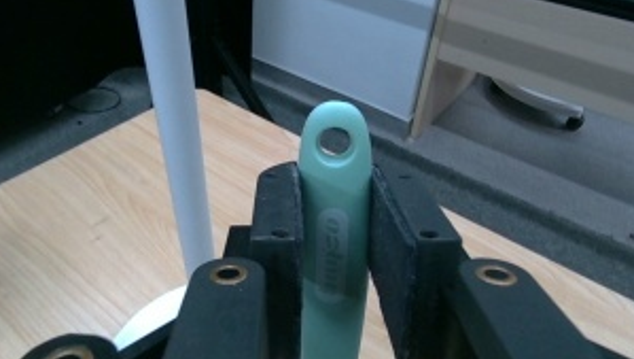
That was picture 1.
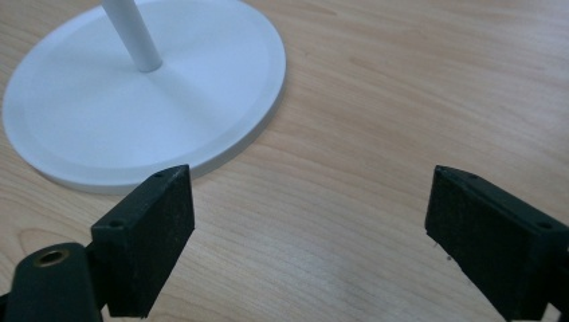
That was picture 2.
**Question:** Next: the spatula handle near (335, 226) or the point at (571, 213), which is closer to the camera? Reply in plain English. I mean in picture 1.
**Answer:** The spatula handle near (335, 226) is closer.

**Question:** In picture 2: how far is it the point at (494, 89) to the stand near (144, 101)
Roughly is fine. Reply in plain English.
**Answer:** They're about 26 centimetres apart.

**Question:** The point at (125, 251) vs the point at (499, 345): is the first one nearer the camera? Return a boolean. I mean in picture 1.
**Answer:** false

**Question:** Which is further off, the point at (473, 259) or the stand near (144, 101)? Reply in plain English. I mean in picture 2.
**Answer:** the stand near (144, 101)

